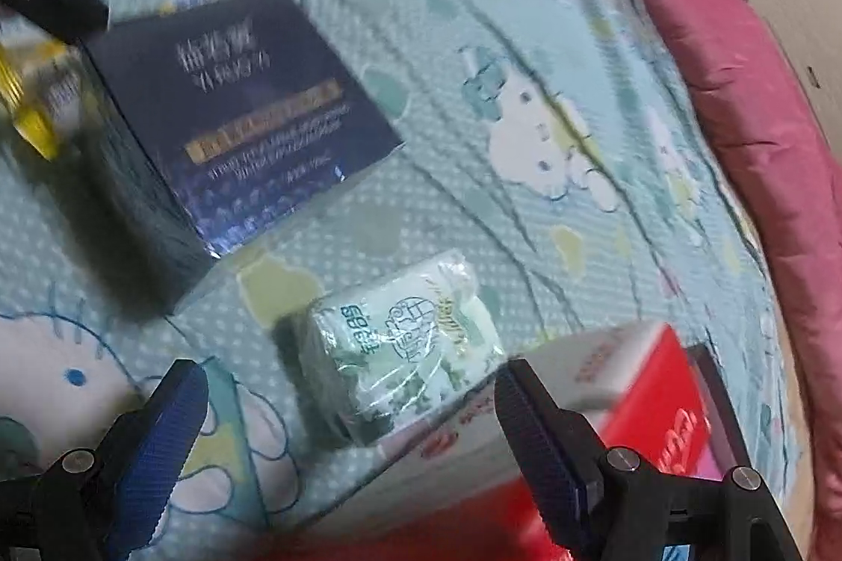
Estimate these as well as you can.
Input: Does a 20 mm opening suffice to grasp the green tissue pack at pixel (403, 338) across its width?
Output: No
